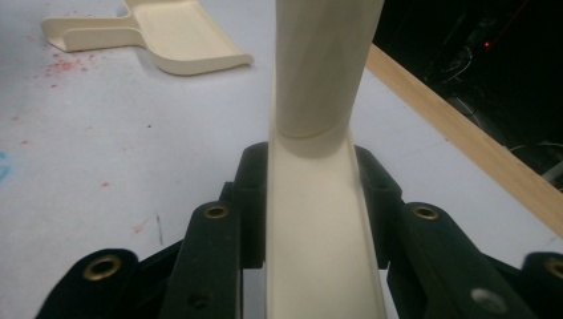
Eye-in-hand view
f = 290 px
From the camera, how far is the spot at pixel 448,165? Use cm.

In this image, the depth of the spot at pixel 448,165 is roughly 27.6 centimetres.

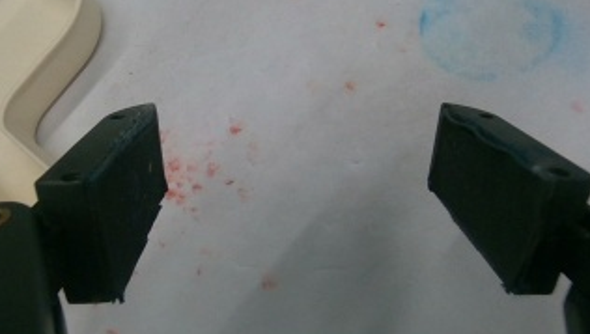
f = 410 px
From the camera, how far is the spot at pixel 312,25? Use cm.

In this image, the depth of the spot at pixel 312,25 is roughly 16.3 centimetres.

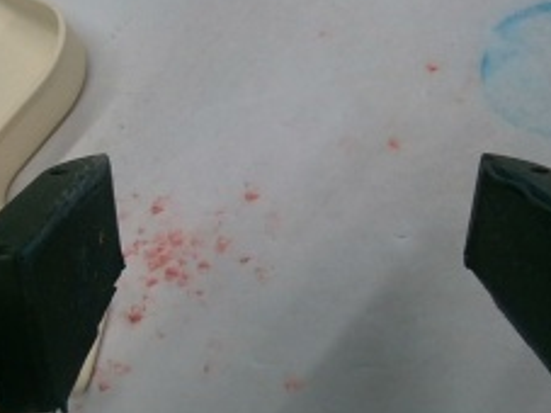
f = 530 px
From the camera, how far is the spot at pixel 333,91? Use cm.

In this image, the depth of the spot at pixel 333,91 is roughly 17.3 centimetres.

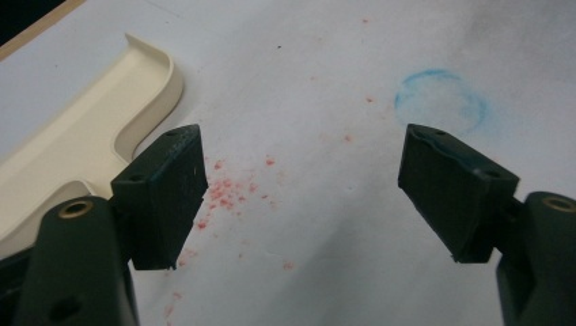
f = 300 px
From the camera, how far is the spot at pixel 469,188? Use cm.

In this image, the depth of the spot at pixel 469,188 is roughly 7.5 centimetres.

